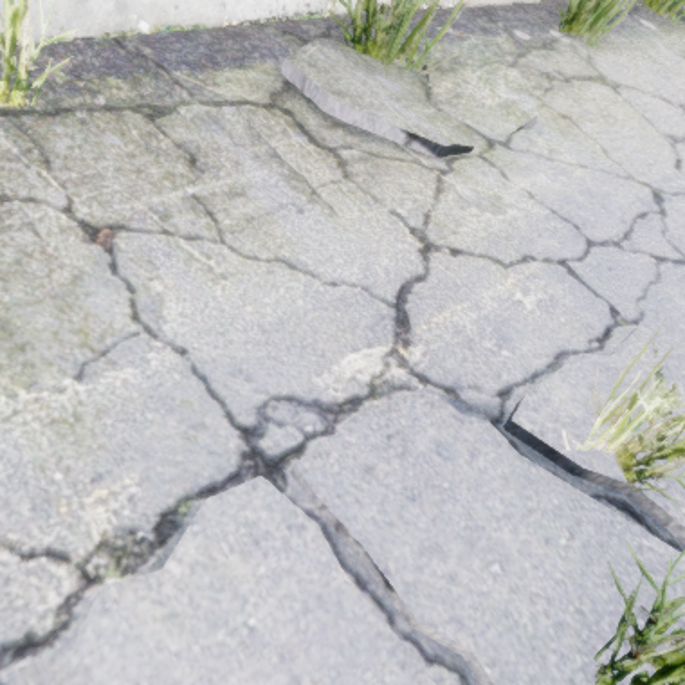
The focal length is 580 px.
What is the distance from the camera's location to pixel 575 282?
5.79ft

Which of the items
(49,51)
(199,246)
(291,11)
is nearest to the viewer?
(199,246)

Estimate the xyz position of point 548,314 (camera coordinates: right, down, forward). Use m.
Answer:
(0.56, -0.07, 1.63)

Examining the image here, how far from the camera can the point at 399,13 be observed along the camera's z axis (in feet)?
7.13

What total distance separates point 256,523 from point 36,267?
752mm

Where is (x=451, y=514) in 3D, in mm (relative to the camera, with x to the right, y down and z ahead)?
(205, 331, 1100)

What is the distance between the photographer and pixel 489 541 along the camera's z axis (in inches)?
42.8

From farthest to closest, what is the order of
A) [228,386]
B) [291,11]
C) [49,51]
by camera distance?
[291,11] > [49,51] > [228,386]

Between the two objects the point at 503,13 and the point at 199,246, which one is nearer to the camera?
the point at 199,246

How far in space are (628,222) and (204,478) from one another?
5.72 ft

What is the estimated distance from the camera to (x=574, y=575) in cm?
110

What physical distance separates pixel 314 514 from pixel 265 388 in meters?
0.29

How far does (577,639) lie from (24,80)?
5.94ft

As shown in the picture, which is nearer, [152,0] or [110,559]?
[110,559]

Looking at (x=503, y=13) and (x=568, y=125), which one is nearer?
(x=568, y=125)

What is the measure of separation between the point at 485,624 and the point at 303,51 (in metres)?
1.80

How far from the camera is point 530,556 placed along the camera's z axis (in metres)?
1.09

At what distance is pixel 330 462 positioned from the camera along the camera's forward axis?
109 cm

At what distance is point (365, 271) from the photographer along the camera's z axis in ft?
5.00

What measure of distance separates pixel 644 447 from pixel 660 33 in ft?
11.0

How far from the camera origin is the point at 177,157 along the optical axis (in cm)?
160

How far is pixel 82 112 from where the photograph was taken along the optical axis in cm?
160

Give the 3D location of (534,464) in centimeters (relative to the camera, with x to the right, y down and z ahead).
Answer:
(40, 26, 124)
